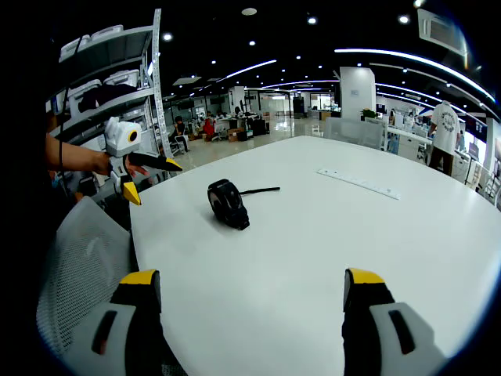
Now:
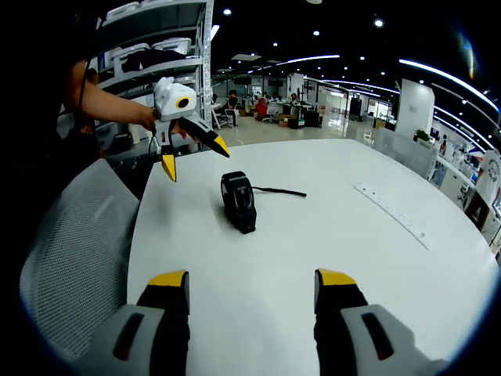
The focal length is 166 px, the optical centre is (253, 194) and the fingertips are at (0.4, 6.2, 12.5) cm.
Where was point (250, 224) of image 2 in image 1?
[245, 220]
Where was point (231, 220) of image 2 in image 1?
[225, 222]
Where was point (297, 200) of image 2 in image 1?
[274, 194]
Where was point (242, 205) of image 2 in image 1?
[234, 205]
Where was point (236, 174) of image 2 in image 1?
[221, 181]
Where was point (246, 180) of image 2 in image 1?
[231, 184]
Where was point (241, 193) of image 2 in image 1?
[231, 195]
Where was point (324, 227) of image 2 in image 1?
[304, 207]
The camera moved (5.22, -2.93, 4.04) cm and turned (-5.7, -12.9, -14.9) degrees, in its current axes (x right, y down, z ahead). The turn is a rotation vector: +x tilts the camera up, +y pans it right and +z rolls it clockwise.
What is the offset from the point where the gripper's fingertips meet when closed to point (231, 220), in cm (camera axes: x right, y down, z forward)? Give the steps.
Same point in image 1: (225, 222)
Lens distortion: small
Without the rotation = (225, 222) rotated by (5.7, 12.9, 14.9) degrees = (258, 202)
Shift in x = 258 - 231 = 27 px
Pixels from centre = 258 - 253 = 5 px
Depth = (focal length * move right - pixels from centre * move ahead) / shift = (166 * 5.22 - 5 * 4.04) / 27 = (866.52 - 20.2) / 27 = 846.32 / 27 = 31.3 cm
Right of the camera: about -4.3 cm
Down from the camera: about 5.1 cm
From the fingertips = (right, down, depth) - fingertips = (-4.3, 5.1, 31.3) - (0.4, 6.2, 12.5) = (-4.7, -1.1, 18.8) cm
Between the fingers? no
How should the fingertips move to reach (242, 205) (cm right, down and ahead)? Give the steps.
Same point in image 1: (234, 205)
Lens distortion: small
Without the rotation = (234, 205) rotated by (5.7, 12.9, 14.9) degrees = (271, 188)
Shift in x = 271 - 242 = 29 px
Pixels from centre = 271 - 253 = 18 px
Depth = (focal length * move right - pixels from centre * move ahead) / shift = (166 * 5.22 - 18 * 4.04) / 29 = (866.52 - 72.72) / 29 = 793.8 / 29 = 27.4 cm
Right of the camera = (x - centre x) * depth / focal length = (242 - 253) * 27.4 / 166 = -1.8 cm
Down from the camera = (y - centre y) * depth / focal length = (205 - 194) * 27.4 / 166 = 1.8 cm
From the fingertips = (right, down, depth) - fingertips = (-1.8, 1.8, 27.4) - (0.4, 6.2, 12.5) = (-2.2, -4.4, 14.9) cm
Between the fingers? no
